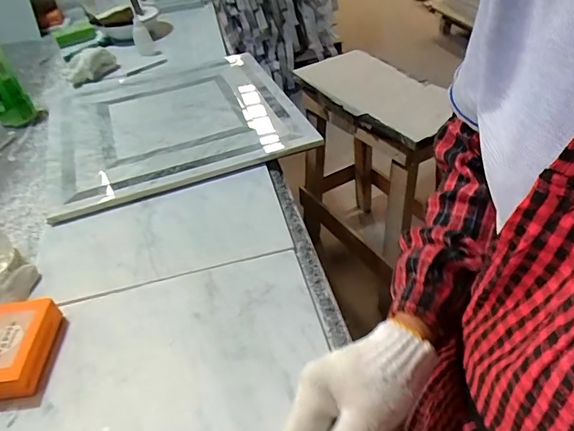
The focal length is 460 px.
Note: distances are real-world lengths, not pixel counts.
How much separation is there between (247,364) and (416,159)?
773mm

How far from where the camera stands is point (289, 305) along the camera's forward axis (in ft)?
1.605

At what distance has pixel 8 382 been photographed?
1.383 ft

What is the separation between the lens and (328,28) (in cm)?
233.8

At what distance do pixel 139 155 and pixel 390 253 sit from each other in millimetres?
794

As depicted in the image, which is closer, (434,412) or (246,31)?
(434,412)

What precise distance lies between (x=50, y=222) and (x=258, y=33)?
6.433 feet

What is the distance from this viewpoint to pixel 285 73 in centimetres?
247.8

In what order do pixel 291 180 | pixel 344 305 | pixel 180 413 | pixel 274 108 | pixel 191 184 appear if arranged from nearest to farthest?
pixel 180 413 → pixel 191 184 → pixel 274 108 → pixel 344 305 → pixel 291 180

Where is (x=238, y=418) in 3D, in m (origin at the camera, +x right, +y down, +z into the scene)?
(-0.041, 0.175, 0.398)

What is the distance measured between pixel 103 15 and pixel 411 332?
1418mm

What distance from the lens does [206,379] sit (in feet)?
1.414

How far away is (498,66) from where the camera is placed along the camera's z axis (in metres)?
0.239

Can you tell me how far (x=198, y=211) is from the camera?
24.84 inches

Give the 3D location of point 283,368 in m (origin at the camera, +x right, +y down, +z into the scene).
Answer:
(-0.003, 0.143, 0.430)

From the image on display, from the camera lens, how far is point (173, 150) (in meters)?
0.730

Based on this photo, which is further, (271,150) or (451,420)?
(271,150)

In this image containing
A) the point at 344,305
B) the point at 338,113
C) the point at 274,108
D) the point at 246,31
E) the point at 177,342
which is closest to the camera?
the point at 177,342

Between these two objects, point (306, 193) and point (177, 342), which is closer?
point (177, 342)

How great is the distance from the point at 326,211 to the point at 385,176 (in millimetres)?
275

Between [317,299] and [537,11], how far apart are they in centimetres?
35.1

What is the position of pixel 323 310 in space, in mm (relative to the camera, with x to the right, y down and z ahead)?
(39, 101, 486)

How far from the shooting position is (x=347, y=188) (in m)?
1.685
